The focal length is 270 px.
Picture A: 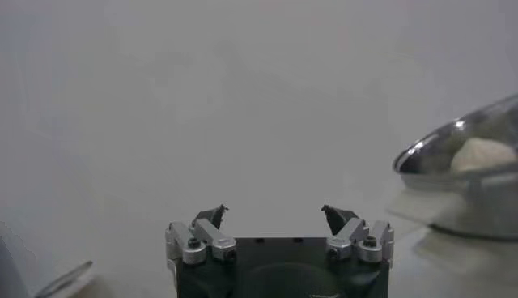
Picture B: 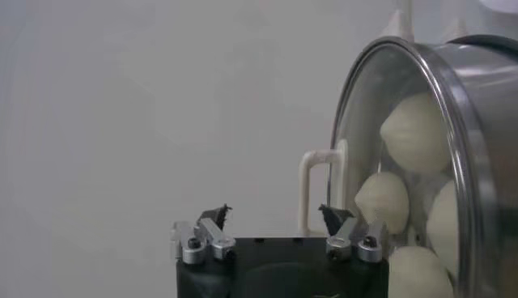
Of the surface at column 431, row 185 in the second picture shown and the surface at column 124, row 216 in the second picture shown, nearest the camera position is the surface at column 431, row 185 in the second picture shown.
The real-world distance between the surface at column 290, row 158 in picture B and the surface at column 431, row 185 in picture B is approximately 33.7 cm.
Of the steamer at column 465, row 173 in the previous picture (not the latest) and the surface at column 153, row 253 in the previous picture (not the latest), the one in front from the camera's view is the steamer at column 465, row 173 in the previous picture (not the latest).
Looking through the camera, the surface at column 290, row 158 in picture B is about 58.7 cm away.
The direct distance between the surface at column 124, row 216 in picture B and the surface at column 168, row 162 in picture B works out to 14.5 cm.
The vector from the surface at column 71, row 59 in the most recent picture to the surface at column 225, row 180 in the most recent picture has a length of 41.9 cm.
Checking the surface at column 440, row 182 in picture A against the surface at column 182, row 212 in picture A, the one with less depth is the surface at column 440, row 182 in picture A.
